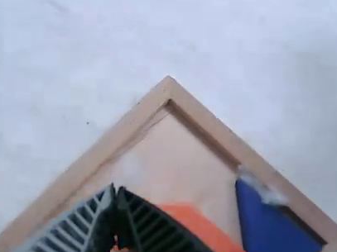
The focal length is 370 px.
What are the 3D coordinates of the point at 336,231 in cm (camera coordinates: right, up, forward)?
(7.7, -4.9, 17.8)

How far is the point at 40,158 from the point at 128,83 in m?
0.06

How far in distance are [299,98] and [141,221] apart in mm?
130

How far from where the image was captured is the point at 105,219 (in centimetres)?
11.0

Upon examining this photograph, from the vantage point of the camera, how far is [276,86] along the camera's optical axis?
0.20 m

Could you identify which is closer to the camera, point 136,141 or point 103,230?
point 103,230

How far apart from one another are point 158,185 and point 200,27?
91mm

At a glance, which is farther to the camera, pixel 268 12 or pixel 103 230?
pixel 268 12

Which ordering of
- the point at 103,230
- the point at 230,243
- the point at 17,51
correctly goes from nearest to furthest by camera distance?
the point at 103,230, the point at 230,243, the point at 17,51

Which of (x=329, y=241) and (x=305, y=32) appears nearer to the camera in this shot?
(x=329, y=241)

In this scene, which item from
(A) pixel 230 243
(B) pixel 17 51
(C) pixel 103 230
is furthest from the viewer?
(B) pixel 17 51

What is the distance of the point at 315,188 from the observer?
0.19 m

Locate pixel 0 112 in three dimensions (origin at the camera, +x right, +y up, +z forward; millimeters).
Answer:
(-86, 7, 186)

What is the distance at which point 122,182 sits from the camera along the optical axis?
0.593ft

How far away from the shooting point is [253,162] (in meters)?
0.18

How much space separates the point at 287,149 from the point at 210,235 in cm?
6.1

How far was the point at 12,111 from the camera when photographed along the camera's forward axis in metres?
0.19

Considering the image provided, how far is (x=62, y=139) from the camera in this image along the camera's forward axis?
7.30 inches

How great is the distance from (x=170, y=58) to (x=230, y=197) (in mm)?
80

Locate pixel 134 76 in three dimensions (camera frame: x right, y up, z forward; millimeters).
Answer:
(-18, 26, 199)

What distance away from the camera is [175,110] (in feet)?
0.63

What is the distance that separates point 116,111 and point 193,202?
0.198 feet

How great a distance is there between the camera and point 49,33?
0.20 m
